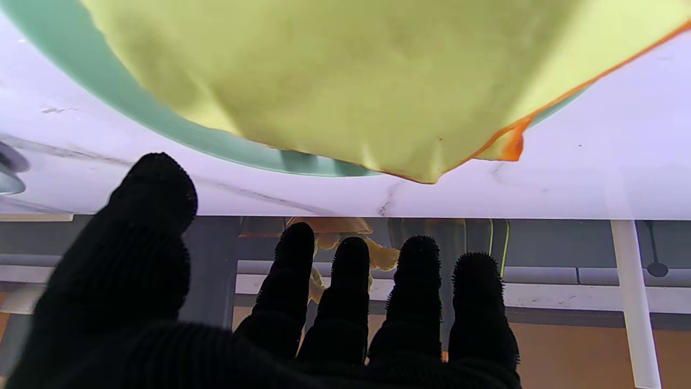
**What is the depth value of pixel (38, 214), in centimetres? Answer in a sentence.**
Pixel (38, 214) has a depth from the camera of 49.4 centimetres.

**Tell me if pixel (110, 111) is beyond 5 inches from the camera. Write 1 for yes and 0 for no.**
1

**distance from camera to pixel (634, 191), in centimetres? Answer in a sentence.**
Pixel (634, 191) lies at roughly 23.8 centimetres from the camera.

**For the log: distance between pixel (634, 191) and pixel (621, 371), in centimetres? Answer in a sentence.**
The real-world distance between pixel (634, 191) and pixel (621, 371) is approximately 20.0 centimetres.

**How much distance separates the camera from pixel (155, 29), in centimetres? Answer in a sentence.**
From the viewpoint of this photo, pixel (155, 29) is 9.2 centimetres away.

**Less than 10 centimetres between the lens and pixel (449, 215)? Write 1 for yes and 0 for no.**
0

